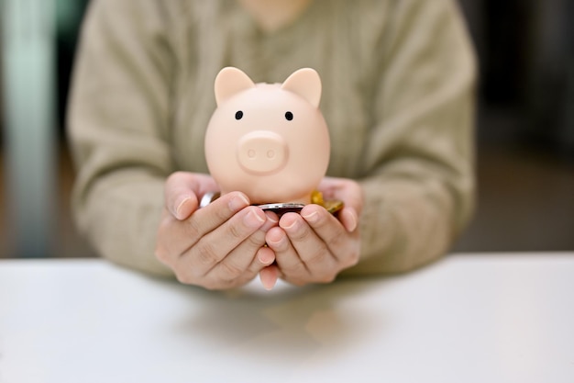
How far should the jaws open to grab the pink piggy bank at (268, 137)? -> 3.5 inches
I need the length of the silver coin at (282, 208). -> 1.3 inches
